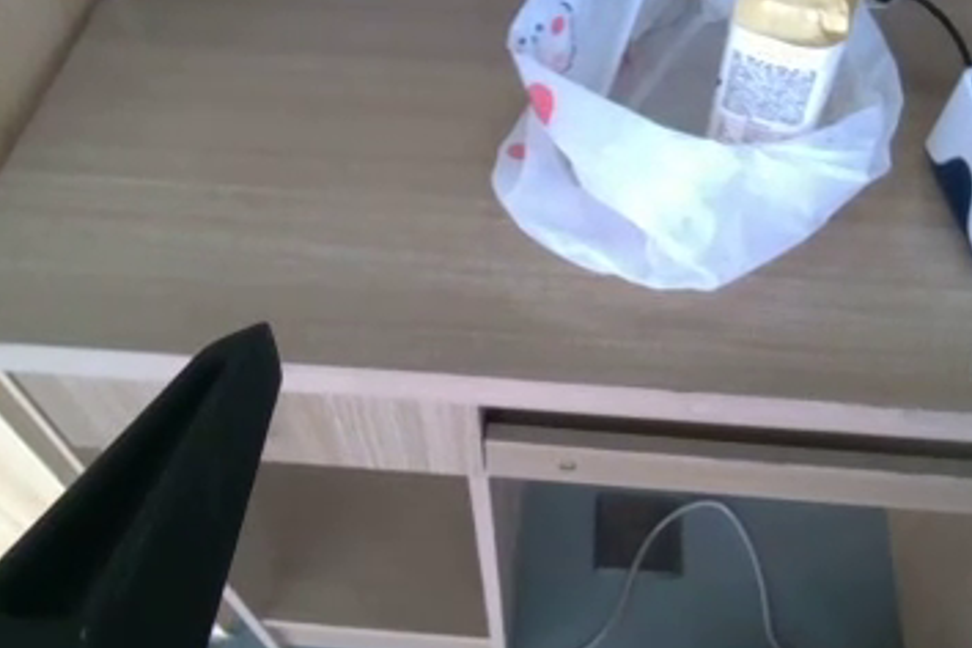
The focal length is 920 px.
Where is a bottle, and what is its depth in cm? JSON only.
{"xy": [794, 15], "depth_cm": 45.3}
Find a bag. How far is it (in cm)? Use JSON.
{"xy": [665, 207], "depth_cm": 47.4}
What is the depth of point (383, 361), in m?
0.495
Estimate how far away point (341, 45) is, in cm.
64.6
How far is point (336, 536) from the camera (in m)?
1.064
